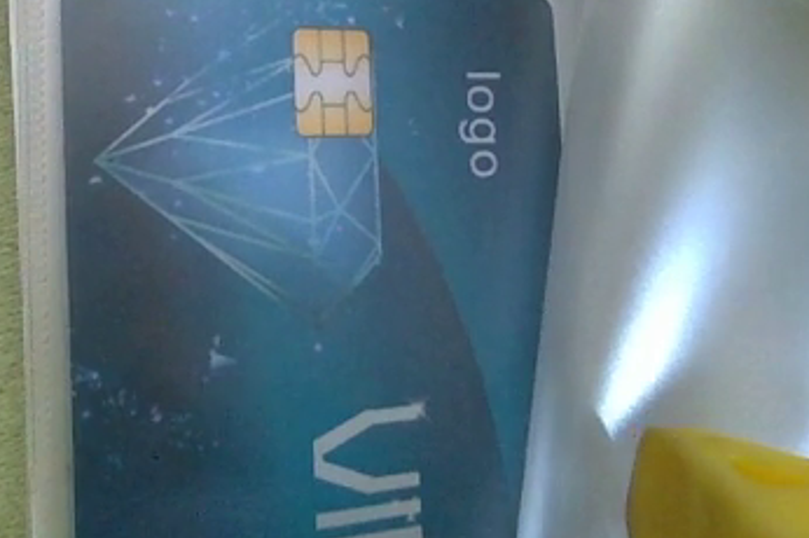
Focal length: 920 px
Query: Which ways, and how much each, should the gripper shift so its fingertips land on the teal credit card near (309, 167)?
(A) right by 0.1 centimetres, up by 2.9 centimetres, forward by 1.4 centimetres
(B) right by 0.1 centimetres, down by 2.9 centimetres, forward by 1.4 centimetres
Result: A
